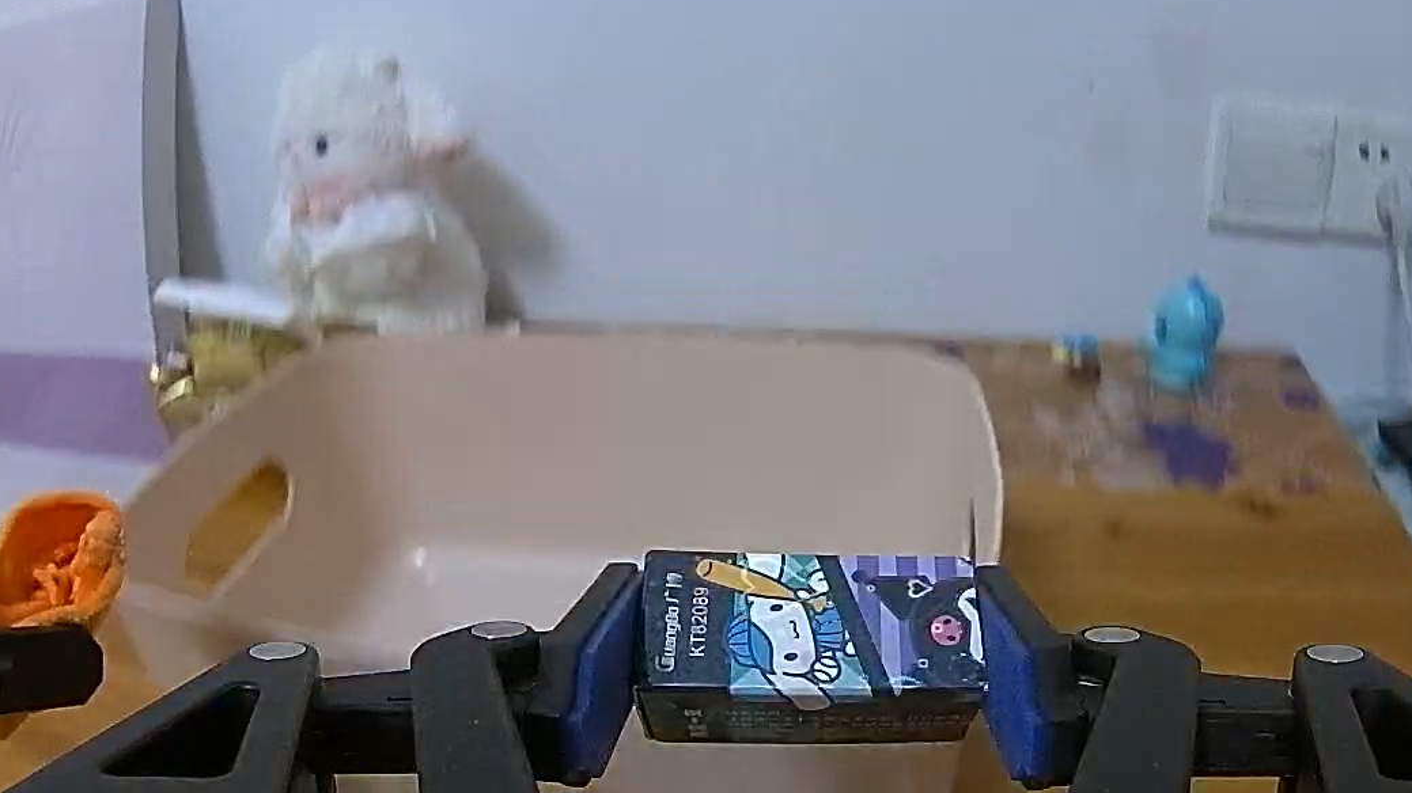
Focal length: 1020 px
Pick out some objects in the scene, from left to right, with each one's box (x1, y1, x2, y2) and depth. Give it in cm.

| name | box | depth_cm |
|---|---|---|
| white plush toy | [265, 50, 487, 331] | 59.8 |
| blue figurine | [1142, 276, 1224, 392] | 61.1 |
| white light switch | [1208, 99, 1336, 236] | 63.3 |

